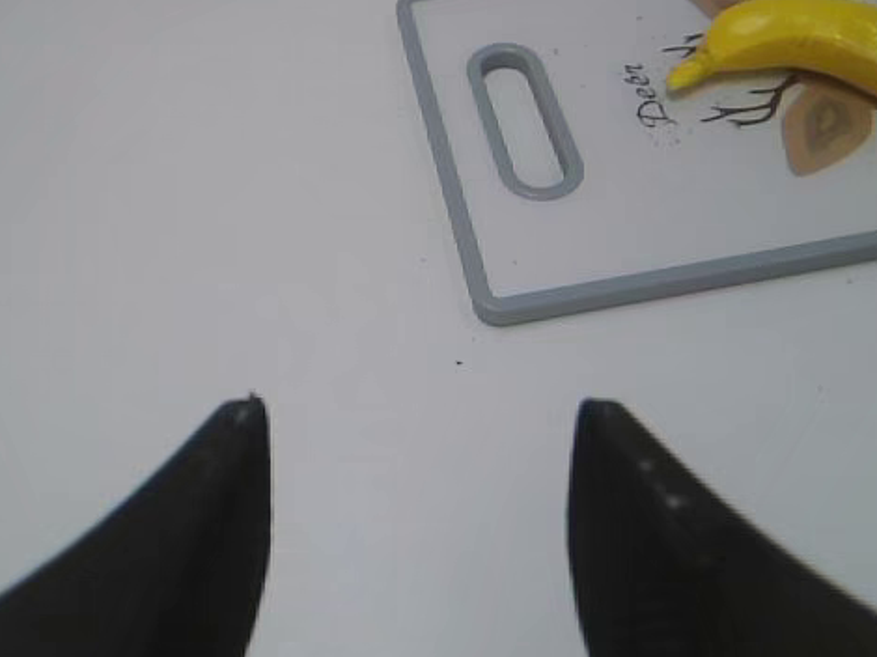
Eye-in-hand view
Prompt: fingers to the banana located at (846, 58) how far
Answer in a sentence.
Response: Measured from the fingertips, the banana located at (846, 58) is 39.6 cm away.

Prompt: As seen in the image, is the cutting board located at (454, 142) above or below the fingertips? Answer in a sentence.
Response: In the image, the cutting board located at (454, 142) is above the fingertips.

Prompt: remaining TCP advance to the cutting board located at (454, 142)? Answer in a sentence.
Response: In the gripper's forward direction, the gap from the tips to the cutting board located at (454, 142) measures 33.8 cm.

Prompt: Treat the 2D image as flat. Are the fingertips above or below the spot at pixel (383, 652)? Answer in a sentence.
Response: In the 2D image, the fingertips are above the spot at pixel (383, 652).

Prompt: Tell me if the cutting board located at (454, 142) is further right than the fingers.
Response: yes

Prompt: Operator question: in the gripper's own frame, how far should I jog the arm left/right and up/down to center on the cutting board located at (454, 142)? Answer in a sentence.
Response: Aligning the claw with the cutting board located at (454, 142) in the end effector's frame takes 2.2 cm right and 4.7 cm down.

